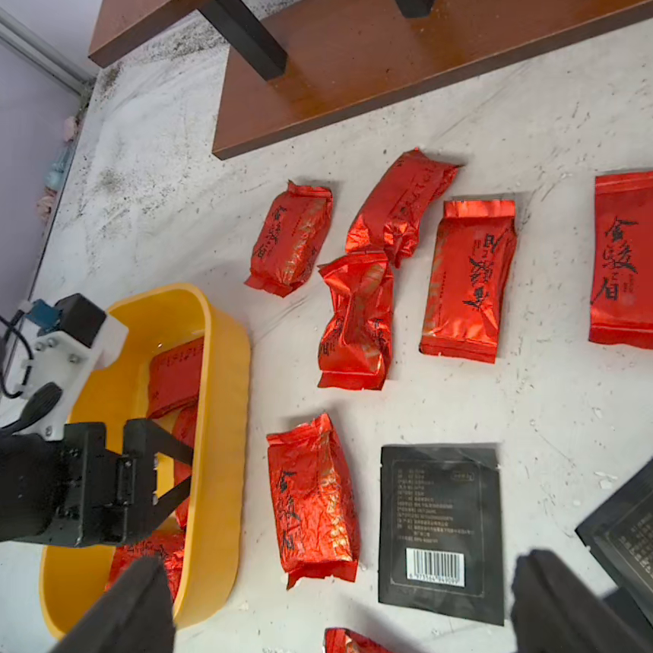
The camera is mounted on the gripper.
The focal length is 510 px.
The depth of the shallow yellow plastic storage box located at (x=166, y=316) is 18.4 inches.
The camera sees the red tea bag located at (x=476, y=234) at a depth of 13.8 inches.
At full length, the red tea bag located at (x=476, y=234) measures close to 4.0 inches.
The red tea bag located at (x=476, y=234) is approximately 2.0 inches in width.
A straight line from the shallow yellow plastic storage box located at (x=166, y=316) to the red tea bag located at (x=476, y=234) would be 11.1 inches long.
